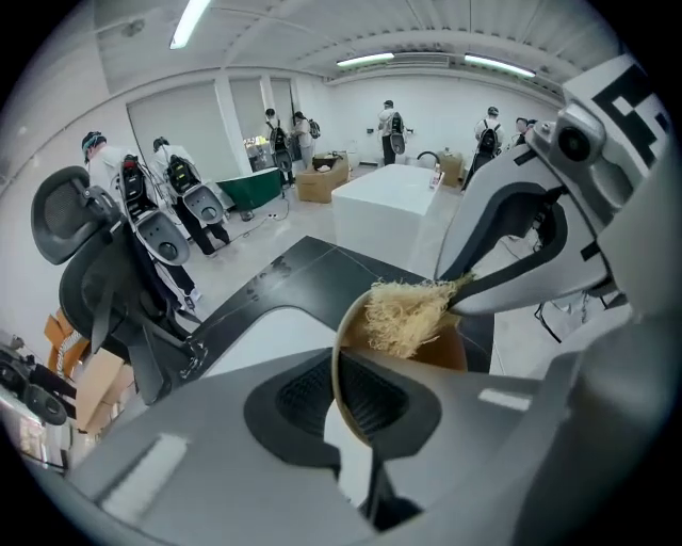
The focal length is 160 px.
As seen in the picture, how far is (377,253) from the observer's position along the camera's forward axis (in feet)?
4.224

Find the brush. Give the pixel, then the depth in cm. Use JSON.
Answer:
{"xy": [403, 317], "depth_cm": 9.4}

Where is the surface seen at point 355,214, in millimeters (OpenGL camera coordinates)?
(141, 417, -1201)

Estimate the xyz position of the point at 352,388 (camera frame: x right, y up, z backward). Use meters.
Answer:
(0.009, -0.071, -0.082)

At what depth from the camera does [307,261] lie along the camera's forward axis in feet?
1.216

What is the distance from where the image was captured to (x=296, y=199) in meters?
2.666

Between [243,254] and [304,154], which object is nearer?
[243,254]

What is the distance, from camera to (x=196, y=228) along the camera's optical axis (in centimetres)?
150.3

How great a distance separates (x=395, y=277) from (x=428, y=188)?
4.281ft

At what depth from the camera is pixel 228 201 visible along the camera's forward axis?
8.249 ft

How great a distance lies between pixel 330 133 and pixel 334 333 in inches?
196.90

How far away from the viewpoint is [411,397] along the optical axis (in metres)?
0.044

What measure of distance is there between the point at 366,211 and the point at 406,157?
3070mm

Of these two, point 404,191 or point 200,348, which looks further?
point 404,191

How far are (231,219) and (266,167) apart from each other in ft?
5.181

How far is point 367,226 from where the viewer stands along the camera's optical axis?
47.03 inches

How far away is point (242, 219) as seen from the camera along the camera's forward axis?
235.5 cm

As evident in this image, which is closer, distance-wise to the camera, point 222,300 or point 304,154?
point 222,300

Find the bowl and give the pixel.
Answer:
(439, 349)
